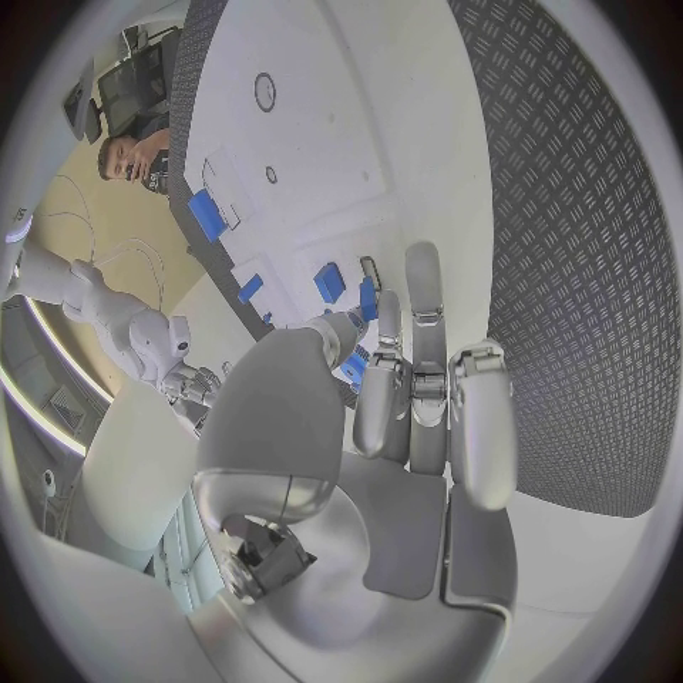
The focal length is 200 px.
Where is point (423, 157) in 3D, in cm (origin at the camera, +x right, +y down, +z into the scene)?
(3.7, -7.1, 7.1)

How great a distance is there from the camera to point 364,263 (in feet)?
0.411

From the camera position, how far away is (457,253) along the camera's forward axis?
3.61 inches

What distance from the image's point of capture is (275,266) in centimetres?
21.9

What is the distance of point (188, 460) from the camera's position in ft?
2.965

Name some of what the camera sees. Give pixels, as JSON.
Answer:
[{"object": "small blue peg", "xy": [367, 299]}]

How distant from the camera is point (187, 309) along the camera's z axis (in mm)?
1354

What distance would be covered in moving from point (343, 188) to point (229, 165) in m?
0.138

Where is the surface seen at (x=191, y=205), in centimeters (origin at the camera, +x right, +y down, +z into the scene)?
(-21.4, -15.4, 19.4)

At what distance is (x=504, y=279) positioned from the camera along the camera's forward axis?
0.088m

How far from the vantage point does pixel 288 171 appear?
0.114 m

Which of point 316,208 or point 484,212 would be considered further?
point 316,208

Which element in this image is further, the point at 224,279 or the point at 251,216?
the point at 224,279

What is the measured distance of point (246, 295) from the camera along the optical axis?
236 mm

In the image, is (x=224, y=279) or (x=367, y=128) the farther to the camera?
(x=224, y=279)

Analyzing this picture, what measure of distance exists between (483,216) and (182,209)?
62.2 centimetres

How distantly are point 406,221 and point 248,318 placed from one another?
533 millimetres

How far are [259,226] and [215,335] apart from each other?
158.5cm
